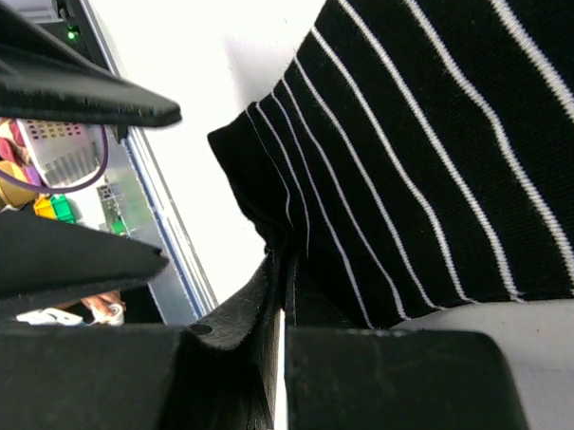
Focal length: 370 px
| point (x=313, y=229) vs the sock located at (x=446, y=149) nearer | sock located at (x=446, y=149) |
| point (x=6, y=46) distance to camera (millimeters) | 106 |
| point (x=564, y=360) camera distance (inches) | 2.7 |
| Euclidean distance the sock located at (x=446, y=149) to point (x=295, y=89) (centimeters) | 5.3 |
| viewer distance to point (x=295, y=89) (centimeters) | 11.0 |
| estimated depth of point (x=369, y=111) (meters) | 0.088 |
